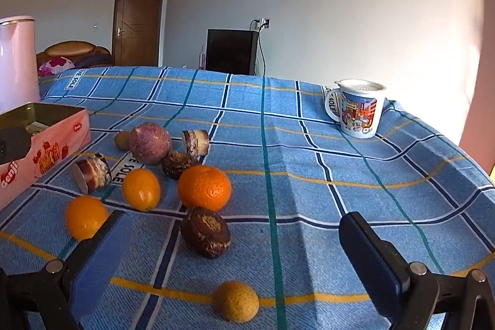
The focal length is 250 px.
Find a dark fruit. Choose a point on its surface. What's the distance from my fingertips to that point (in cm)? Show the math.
Where the fingertips would meet: pixel (236, 210), depth: about 12.9 cm
Dark fruit: pixel (206, 231), depth: about 15.9 cm
Ahead = object depth - fingertip depth = 15.9 - 12.9 = 3.0 cm
Right of the fingertips: about -2.0 cm
Down from the fingertips: about 2.4 cm
Straight-line distance = sqrt(ahead^2 + right^2 + down^2) = sqrt(3.0^2 + (-2.0)^2 + 2.4^2) = 4.3 cm
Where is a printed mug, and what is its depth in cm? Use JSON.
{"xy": [357, 108], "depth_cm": 41.2}
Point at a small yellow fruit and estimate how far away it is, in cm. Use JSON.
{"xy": [236, 301], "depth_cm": 11.6}
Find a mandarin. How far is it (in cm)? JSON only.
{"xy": [204, 187], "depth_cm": 20.0}
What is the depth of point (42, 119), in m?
0.327
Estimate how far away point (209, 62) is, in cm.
224.8
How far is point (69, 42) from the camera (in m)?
3.091
